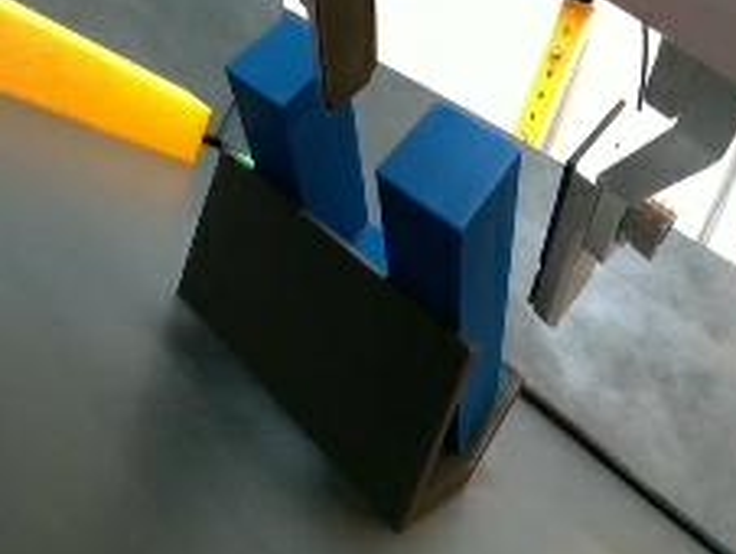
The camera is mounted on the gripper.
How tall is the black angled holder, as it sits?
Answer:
It stands 4.5 centimetres high.
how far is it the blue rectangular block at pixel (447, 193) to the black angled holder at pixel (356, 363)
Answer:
It comes to 5.5 centimetres.
